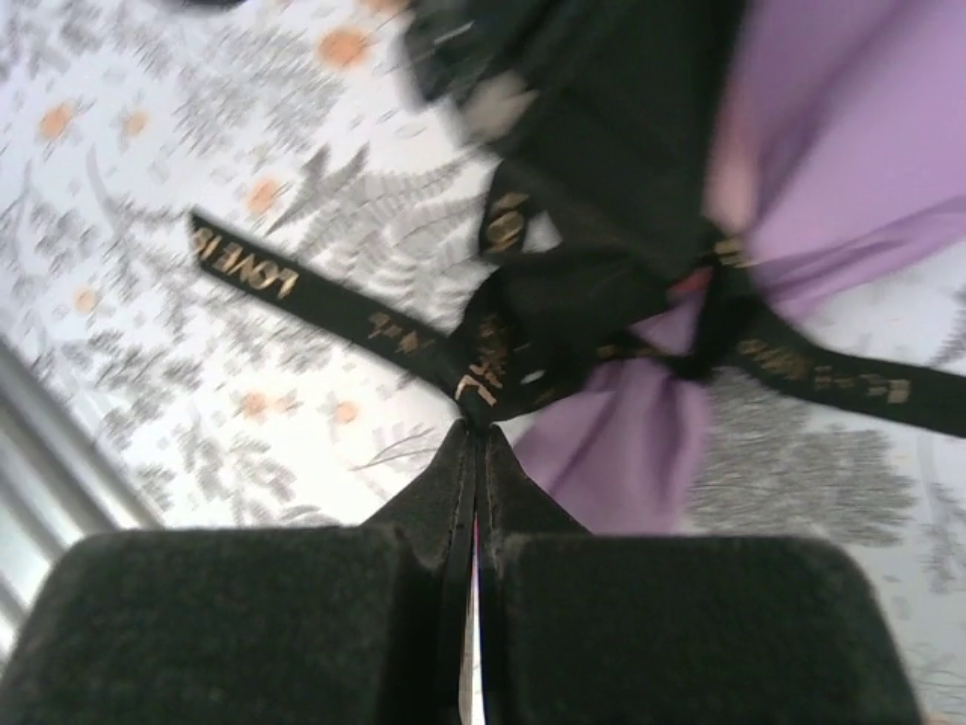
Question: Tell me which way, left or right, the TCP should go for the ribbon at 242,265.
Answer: left

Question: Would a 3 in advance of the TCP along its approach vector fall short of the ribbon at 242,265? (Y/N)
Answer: Y

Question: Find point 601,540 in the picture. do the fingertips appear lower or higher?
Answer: higher

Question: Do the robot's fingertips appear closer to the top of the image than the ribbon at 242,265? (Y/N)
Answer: N

